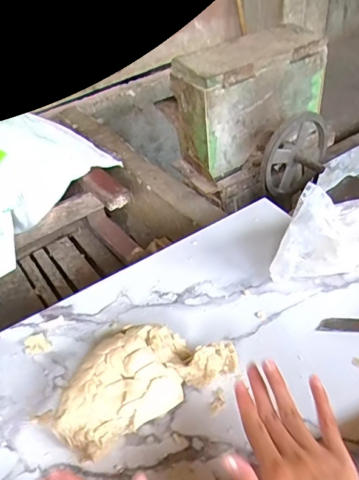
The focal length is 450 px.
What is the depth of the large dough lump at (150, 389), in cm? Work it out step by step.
Opposite edges: (65, 443), (231, 342)
Real size ≈ 19.0 cm
Size in pixels = √((231 - 65)² + (443 - 342)²) = 194 px
Depth = focal length × real size / size in pixels = 450 × 19.0 / 194 = 44.1 cm
